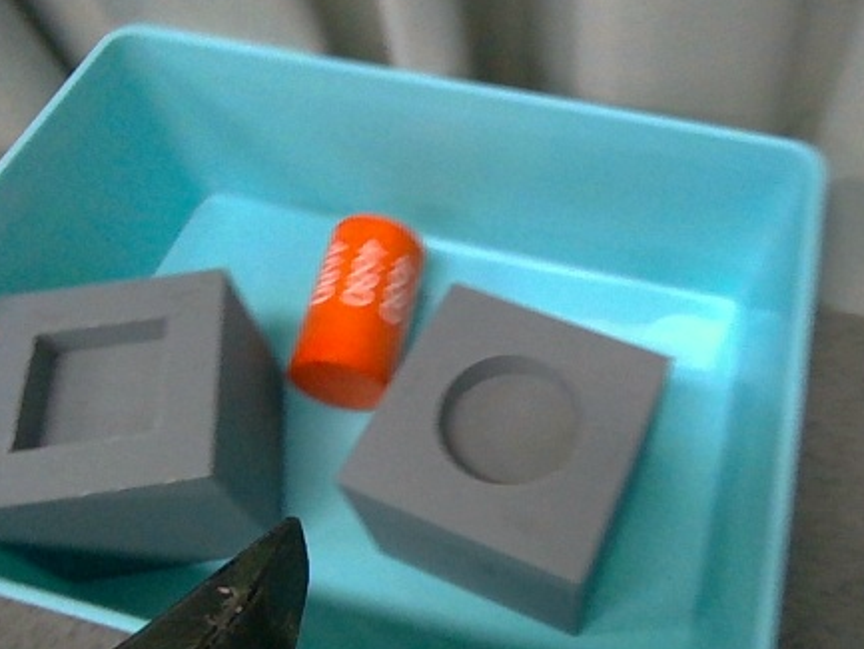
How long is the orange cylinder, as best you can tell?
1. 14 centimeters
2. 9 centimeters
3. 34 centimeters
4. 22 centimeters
2. 9 centimeters
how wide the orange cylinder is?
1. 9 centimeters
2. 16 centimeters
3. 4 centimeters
3. 4 centimeters
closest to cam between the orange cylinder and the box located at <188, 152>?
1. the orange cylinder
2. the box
1. the orange cylinder
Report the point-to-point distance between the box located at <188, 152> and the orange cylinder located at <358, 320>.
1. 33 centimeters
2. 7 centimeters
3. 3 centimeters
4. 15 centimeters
4. 15 centimeters
